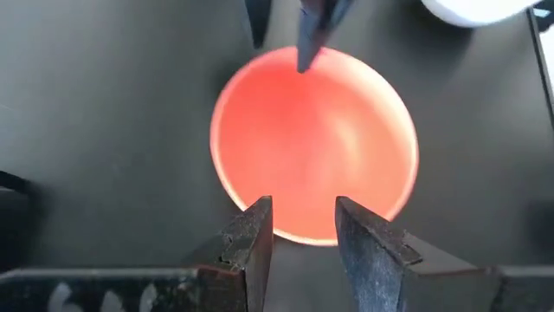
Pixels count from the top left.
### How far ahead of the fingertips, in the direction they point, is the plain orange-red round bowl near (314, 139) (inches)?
About 6.4in.

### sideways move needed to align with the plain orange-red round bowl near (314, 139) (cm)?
I'd say 2.3cm to the right.

